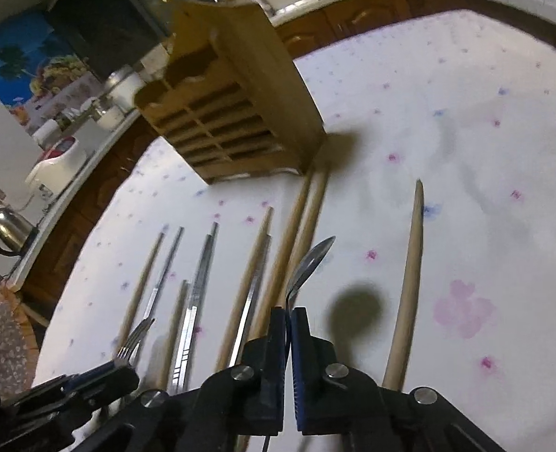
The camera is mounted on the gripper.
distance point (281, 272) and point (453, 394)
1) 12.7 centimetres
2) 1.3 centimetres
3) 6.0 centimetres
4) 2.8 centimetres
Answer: 1)
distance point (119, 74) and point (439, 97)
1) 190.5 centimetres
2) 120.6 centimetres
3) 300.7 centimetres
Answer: 1)
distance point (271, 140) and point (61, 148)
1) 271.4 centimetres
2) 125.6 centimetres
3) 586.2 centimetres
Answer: 2)
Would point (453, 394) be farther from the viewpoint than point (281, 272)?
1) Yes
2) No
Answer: 2)
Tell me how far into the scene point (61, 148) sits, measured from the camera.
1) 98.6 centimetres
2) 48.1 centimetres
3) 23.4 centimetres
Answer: 1)
